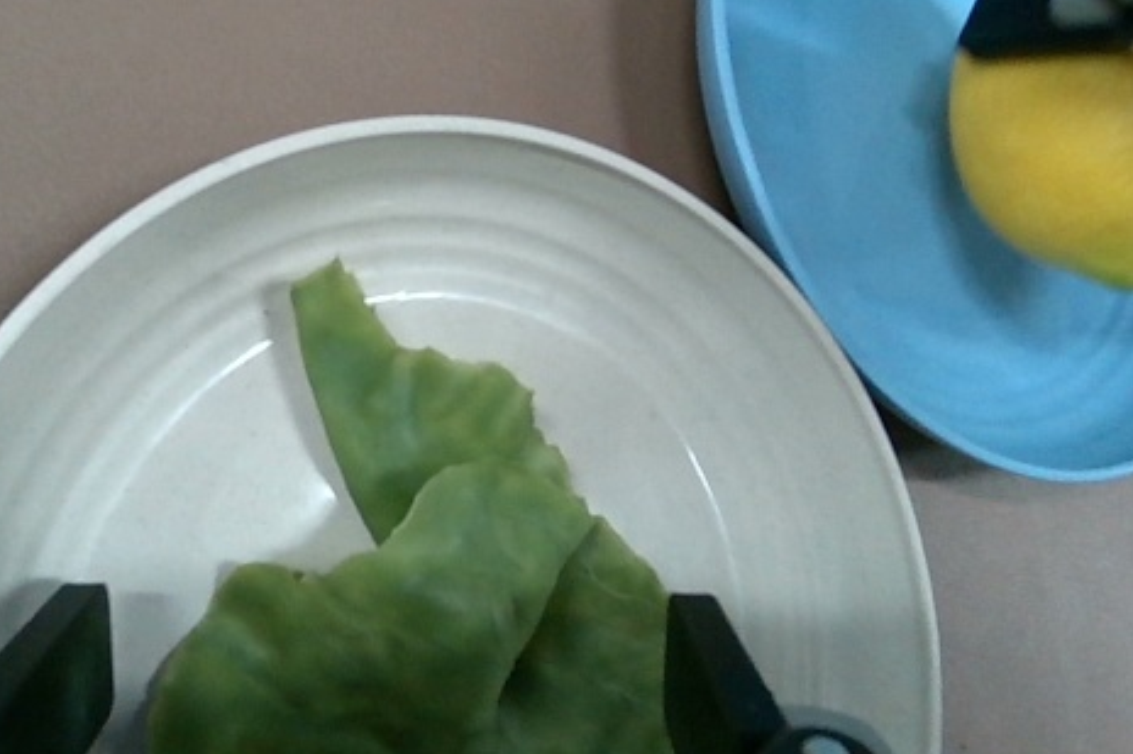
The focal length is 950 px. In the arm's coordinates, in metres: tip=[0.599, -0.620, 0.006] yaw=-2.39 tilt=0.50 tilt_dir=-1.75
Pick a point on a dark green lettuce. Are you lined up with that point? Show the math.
Dark green lettuce: pixel (418, 662)
Where the gripper would land: (390, 638)
Error right in the picture ≈ 0.001 m
Error up in the picture ≈ -0.002 m
Picture right, in the arm's axes = (cos(yaw), sin(yaw)) = (cos(-2.39), sin(-2.39)) = (-0.731, -0.683)
Picture up, in the arm's axes = (-sin(yaw), cos(yaw)) = (0.683, -0.731)
Move = error right × picture right + error up × picture up = 0.001 × (-0.731, -0.683) + (-0.002) × (0.683, -0.731) = (-0.002, 0.001) m
New position = tip + move = (0.599, -0.620) + (-0.002, 0.001) = (0.597, -0.619) m
Distance to move = √((-0.002)² + 0.001²) = 0.002 m
Lined up (within 0.02 m)? 0.002 < 0.02, so yes
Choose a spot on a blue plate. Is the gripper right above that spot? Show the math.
Blue plate: pixel (833, 52)
Where the gripper would land: (390, 638)
Error right in the picture ≈ 0.124 m
Error up in the picture ≈ 0.133 m
Picture right, in the arm's axes = (cos(yaw), sin(yaw)) = (cos(-2.39), sin(-2.39)) = (-0.731, -0.683)
Picture up, in the arm's axes = (-sin(yaw), cos(yaw)) = (0.683, -0.731)
Move = error right × picture right + error up × picture up = 0.124 × (-0.731, -0.683) + 0.133 × (0.683, -0.731) = (0.000, -0.182) m
New position = tip + move = (0.599, -0.620) + (0.000, -0.182) = (0.599, -0.802) m
Distance to move = √(0.000² + (-0.182)²) = 0.182 m
Lined up (within 0.02 m)? 0.182 ≥ 0.02, so no
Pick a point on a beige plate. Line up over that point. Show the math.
Beige plate: pixel (123, 394)
Where the gripper would land: (390, 638)
Error right in the picture ≈ -0.046 m
Error up in the picture ≈ 0.042 m
Picture right, in the arm's axes = (cos(yaw), sin(yaw)) = (cos(-2.39), sin(-2.39)) = (-0.731, -0.683)
Picture up, in the arm's axes = (-sin(yaw), cos(yaw)) = (0.683, -0.731)
Move = error right × picture right + error up × picture up = -0.046 × (-0.731, -0.683) + 0.042 × (0.683, -0.731) = (0.062, 0.001) m
New position = tip + move = (0.599, -0.620) + (0.062, 0.001) = (0.661, -0.619) m
Distance to move = √(0.062² + 0.001²) = 0.062 m
Already lined up (within 0.02 m)? 0.062 ≥ 0.02, so no
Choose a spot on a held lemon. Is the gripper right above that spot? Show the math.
Held lemon: pixel (1090, 174)
Where the gripper would land: (390, 638)
Error right in the picture ≈ 0.146 m
Error up in the picture ≈ 0.088 m
Picture right, in the arm's axes = (cos(yaw), sin(yaw)) = (cos(-2.39), sin(-2.39)) = (-0.731, -0.683)
Picture up, in the arm's axes = (-sin(yaw), cos(yaw)) = (0.683, -0.731)
Move = error right × picture right + error up × picture up = 0.146 × (-0.731, -0.683) + 0.088 × (0.683, -0.731) = (-0.047, -0.164) m
New position = tip + move = (0.599, -0.620) + (-0.047, -0.164) = (0.552, -0.784) m
Distance to move = √((-0.047)² + (-0.164)²) = 0.171 m
Lined up (within 0.02 m)? 0.171 ≥ 0.02, so no
